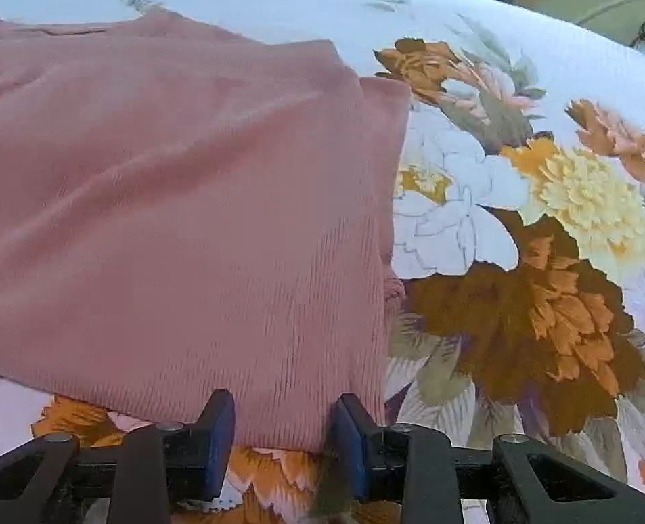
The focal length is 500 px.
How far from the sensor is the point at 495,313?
0.202m

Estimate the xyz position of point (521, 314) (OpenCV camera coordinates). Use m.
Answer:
(0.086, 0.022, 0.204)

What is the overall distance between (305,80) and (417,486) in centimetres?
26.9

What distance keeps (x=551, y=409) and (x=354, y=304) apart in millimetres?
87

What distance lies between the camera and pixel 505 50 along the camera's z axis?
0.415m

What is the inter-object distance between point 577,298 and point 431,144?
12.3cm

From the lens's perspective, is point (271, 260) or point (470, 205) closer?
point (271, 260)

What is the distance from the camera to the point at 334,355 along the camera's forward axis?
0.558ft

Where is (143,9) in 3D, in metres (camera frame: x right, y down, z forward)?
(-0.143, -0.210, 0.359)

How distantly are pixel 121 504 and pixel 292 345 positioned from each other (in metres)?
0.107

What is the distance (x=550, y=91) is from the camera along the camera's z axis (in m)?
0.376

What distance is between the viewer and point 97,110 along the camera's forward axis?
24.6 cm

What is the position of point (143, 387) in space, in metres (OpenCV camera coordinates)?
(-0.056, 0.039, 0.148)

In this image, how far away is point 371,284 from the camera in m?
0.194

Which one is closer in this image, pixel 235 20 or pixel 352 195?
pixel 352 195

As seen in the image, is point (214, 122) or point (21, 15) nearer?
point (214, 122)

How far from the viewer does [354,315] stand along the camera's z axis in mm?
182

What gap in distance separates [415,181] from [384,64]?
14.1cm

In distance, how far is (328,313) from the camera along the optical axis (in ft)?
0.594

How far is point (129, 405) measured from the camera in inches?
5.64

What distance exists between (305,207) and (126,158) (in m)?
0.088

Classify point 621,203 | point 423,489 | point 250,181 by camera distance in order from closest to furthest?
point 423,489 → point 250,181 → point 621,203

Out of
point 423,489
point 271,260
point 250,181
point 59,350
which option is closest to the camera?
point 423,489
